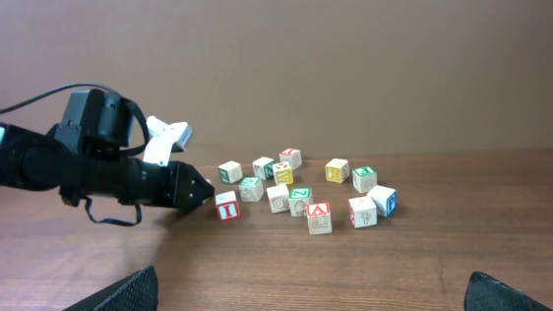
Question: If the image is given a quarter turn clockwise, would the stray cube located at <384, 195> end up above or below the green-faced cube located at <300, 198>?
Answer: Below

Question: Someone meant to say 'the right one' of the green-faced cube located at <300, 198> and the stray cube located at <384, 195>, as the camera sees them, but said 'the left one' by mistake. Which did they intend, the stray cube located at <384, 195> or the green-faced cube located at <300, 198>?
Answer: The stray cube

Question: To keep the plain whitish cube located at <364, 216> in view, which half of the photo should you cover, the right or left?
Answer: Left

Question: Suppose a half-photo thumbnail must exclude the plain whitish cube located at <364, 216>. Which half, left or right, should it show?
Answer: Left

